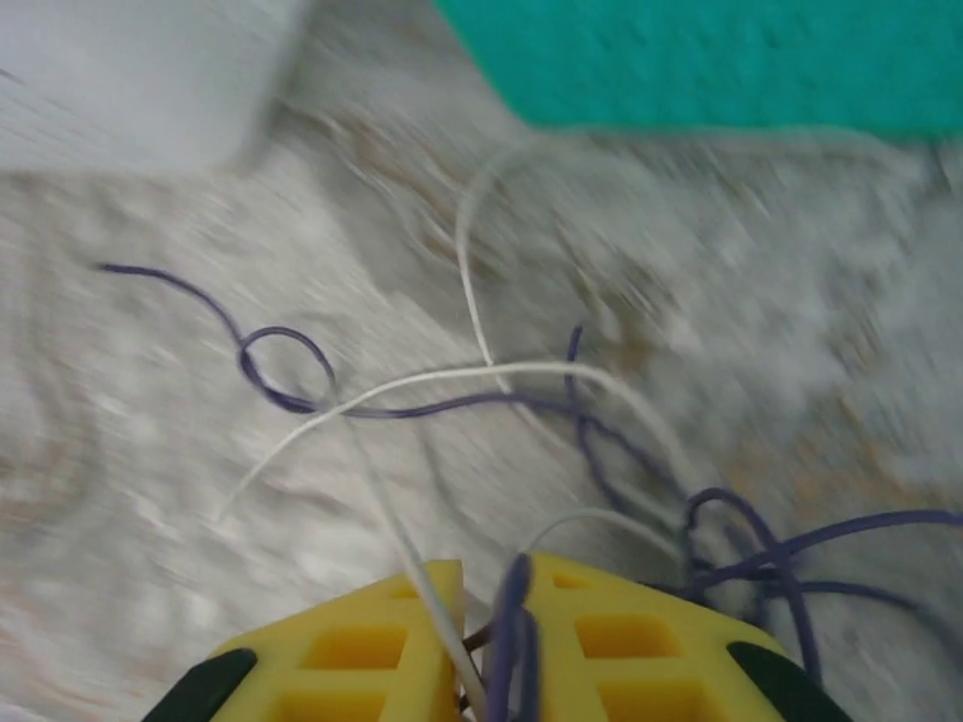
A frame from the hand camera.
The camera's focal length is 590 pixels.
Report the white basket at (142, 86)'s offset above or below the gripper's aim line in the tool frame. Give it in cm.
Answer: Shift 7.2 cm up.
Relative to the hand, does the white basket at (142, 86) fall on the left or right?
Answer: Pretty sure it's left.
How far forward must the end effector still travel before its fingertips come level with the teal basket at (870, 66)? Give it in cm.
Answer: About 5.8 cm.
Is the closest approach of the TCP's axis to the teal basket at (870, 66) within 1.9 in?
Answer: no
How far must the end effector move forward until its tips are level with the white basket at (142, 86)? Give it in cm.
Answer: 7.7 cm in the pointing direction.
